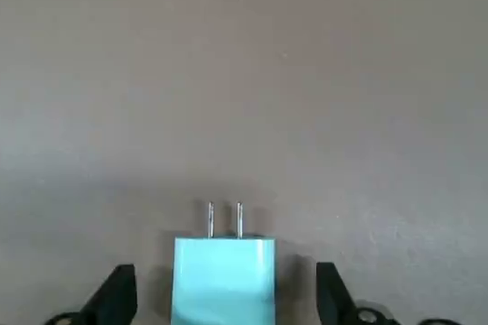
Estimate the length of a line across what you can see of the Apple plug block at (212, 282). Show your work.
True span ≈ 4.1 cm
Edges: (173, 282), (274, 282)
Apparent span = 274 − 173 = 101 px
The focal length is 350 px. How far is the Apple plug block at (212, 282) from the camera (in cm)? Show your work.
Distance from the camera = focal length × true span ÷ apparent span = 350 × 4.1 ÷ 101 = 14.2 cm
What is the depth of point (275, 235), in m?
0.167
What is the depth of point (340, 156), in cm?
17.4
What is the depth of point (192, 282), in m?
0.142
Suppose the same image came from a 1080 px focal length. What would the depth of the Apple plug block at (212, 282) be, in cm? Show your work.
Distance from the camera = focal length × true span ÷ apparent span = 1080 × 4.1 ÷ 101 = 43.8 cm
